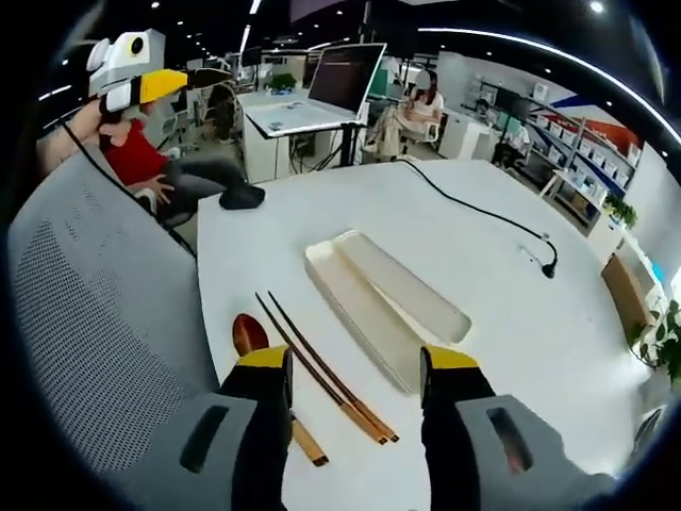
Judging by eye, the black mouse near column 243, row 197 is 0.397m from the camera.
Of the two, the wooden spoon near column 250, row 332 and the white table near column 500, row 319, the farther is the white table.
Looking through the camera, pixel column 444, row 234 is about 0.409m away.
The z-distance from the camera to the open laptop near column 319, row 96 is 0.656m.
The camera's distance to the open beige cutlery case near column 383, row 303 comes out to 0.275m.
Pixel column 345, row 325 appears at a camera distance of 0.255m.
